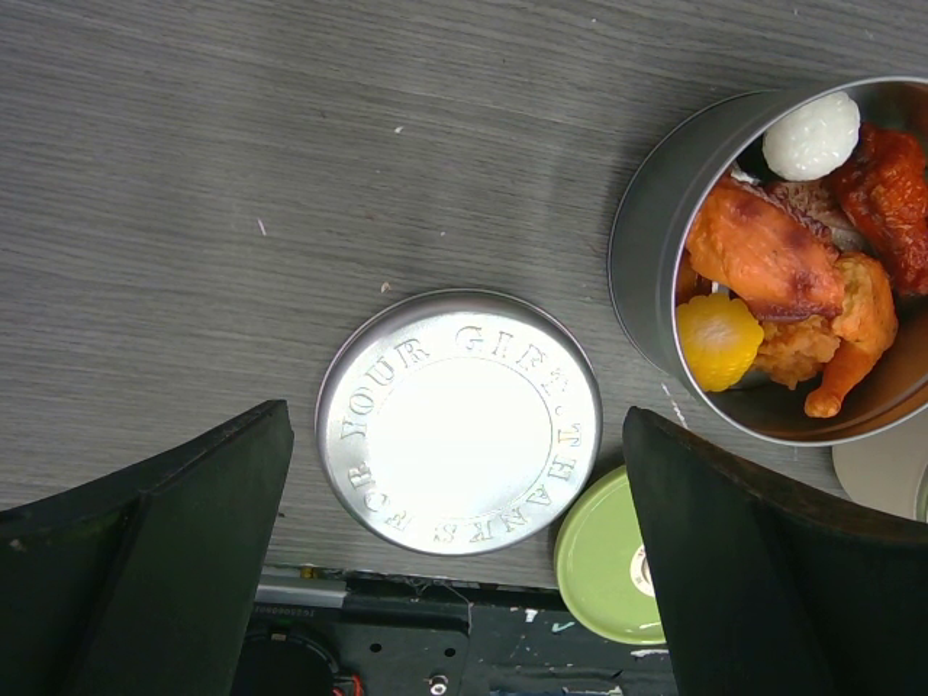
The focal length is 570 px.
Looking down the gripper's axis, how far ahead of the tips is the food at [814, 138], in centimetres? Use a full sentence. The remaining forward travel before the fingers are even with the food at [814, 138] is 9.9 cm.
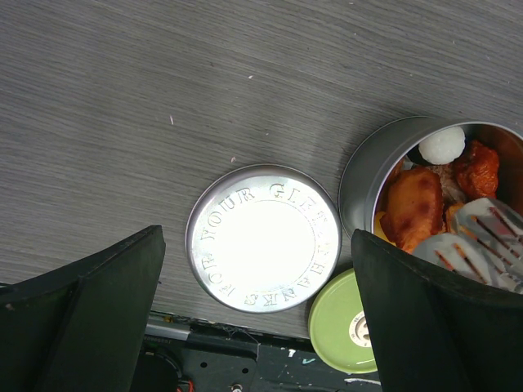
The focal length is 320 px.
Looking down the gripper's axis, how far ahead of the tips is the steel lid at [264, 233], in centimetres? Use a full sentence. The remaining forward travel before the fingers are even with the steel lid at [264, 233] is 6.3 cm.
